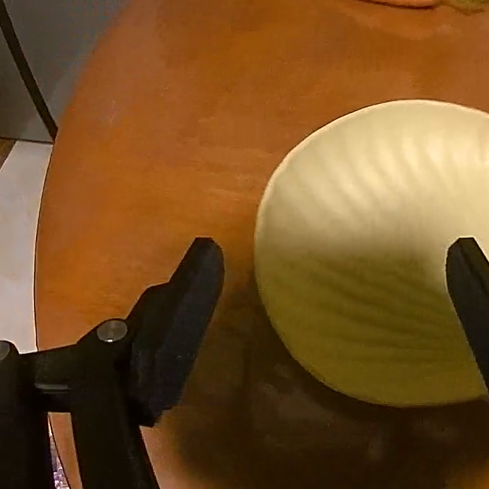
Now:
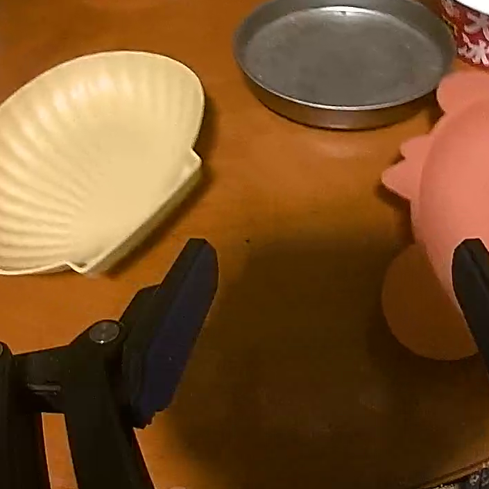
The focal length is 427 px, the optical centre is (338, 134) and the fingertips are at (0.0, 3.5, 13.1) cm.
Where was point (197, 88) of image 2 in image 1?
out of view
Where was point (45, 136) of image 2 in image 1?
[387, 192]
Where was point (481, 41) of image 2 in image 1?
out of view
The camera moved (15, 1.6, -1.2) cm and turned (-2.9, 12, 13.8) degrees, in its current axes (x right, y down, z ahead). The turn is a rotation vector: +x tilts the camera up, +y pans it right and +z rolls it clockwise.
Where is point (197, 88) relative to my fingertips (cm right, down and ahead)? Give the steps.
Same point in image 1: out of view, so can't triangulate
Depth by eye ~ 21.1 cm
Right of the camera ~ -7.3 cm
Down from the camera ~ -2.4 cm
Offset = (right, down, depth) - fingertips = (-7.3, -2.4, 21.1) - (0.0, 3.5, 13.1) = (-7.3, -5.9, 8.0) cm
Is that point where the fingertips would close? no
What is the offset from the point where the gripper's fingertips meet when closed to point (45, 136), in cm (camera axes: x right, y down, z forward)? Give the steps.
Same point in image 1: (387, 192)
Lens distortion: too large to triangulate
Depth by eye ~ 20.5 cm
Right of the camera ~ -17.0 cm
Down from the camera ~ 0.1 cm
Offset = (right, down, depth) - fingertips = (-17.0, 0.1, 20.5) - (0.0, 3.5, 13.1) = (-17.0, -3.4, 7.4) cm
Is that point where the fingertips would close? no
